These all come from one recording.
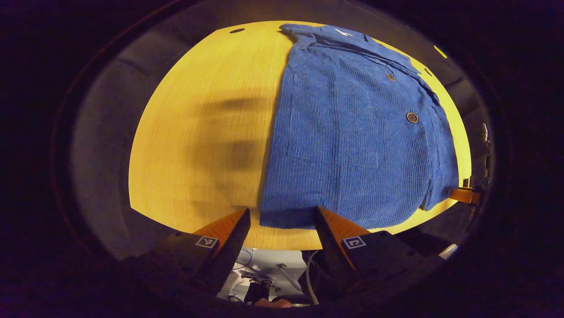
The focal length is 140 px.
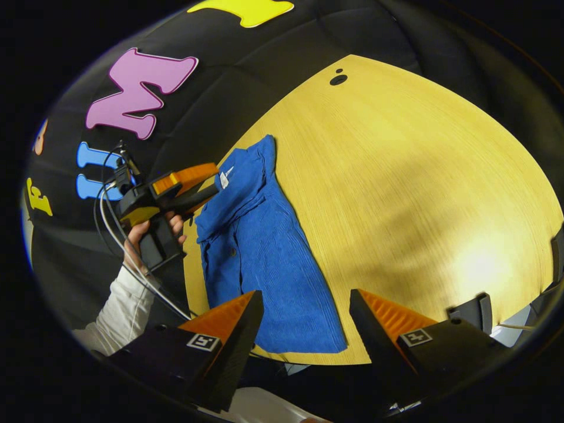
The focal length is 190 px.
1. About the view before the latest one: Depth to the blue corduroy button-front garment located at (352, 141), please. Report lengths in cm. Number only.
15.0
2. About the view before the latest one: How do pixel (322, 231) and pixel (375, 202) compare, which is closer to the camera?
pixel (322, 231)
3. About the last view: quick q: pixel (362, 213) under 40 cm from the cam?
Yes
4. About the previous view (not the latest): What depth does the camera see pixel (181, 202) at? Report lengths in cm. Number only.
15.6
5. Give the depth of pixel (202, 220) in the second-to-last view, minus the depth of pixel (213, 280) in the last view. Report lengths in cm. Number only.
-35.6
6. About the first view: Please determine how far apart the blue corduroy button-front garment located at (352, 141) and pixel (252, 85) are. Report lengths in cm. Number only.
15.7
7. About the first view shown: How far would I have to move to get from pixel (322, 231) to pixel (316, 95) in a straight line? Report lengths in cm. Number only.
17.5
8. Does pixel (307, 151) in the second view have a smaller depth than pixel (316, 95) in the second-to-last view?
No
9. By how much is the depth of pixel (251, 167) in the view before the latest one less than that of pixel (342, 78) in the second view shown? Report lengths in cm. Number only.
20.0
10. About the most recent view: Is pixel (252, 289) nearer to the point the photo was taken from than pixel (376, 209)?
No
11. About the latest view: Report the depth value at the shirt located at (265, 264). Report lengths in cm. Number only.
34.8
